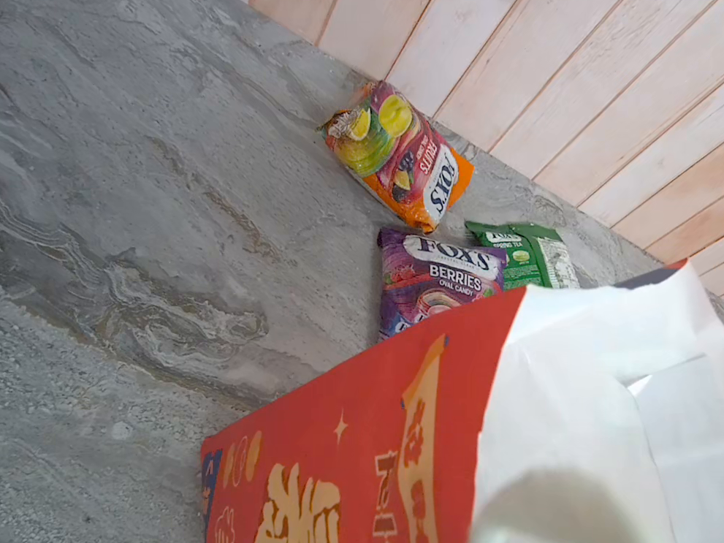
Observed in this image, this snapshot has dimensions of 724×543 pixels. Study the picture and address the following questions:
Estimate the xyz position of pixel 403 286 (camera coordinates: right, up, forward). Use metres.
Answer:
(0.038, -0.013, 0.420)

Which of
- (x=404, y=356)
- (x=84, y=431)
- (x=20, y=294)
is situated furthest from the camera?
(x=20, y=294)

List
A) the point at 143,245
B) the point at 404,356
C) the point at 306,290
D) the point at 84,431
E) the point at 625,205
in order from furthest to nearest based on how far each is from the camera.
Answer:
the point at 625,205 > the point at 306,290 > the point at 143,245 > the point at 84,431 > the point at 404,356

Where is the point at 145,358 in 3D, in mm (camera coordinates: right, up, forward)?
(-134, -54, 348)

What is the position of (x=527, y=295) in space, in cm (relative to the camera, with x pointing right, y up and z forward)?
(4.3, -0.6, 12.1)

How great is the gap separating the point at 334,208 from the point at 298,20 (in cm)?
18.8

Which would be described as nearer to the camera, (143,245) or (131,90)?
(143,245)

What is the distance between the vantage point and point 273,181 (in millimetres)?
445

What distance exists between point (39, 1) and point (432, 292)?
13.79 inches

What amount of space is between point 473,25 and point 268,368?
1.154ft

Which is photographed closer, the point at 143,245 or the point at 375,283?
the point at 143,245

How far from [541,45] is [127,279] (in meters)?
0.41

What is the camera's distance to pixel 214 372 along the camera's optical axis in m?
0.36

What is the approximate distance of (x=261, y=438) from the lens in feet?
0.79

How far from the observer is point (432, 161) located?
1.571ft

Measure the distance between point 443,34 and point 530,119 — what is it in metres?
0.13

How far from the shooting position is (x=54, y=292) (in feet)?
1.14

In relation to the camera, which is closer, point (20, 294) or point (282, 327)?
point (20, 294)

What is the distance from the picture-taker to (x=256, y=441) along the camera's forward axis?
24.6 cm

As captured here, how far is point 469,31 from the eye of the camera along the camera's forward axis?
0.48m

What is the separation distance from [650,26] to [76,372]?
52.8 centimetres

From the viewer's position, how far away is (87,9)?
17.48 inches

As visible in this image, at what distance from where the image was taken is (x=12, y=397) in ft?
1.04
